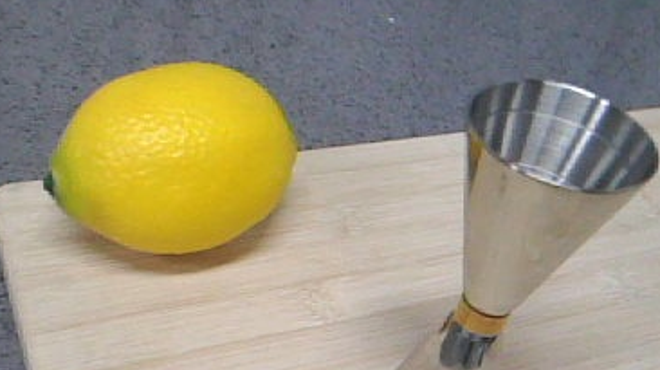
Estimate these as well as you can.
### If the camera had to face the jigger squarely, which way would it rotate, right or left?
right

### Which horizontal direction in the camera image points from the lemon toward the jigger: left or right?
right

